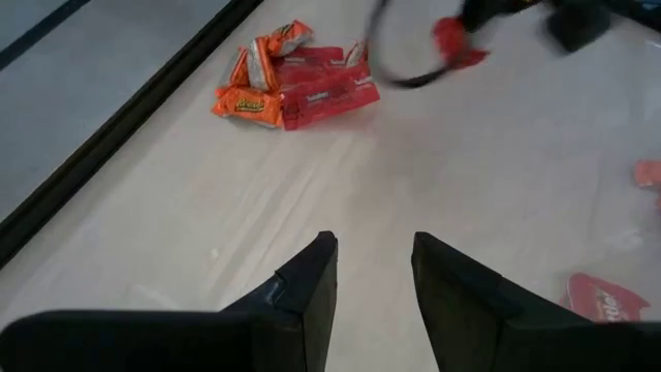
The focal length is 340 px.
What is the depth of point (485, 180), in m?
0.386
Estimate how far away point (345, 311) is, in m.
0.319
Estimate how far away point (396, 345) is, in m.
0.313
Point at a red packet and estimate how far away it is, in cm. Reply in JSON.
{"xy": [602, 301], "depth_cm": 33.8}
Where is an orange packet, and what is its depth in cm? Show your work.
Location: (244, 102)
Opposite edges: (219, 98), (280, 111)
Span in the image = sqrt((280 - 219)^2 + (111 - 98)^2) = 62 px
Actual span: about 7.1 cm
Distance = focal length * actual span / span in the image = 340 * 7.1 / 62 = 38.9 cm
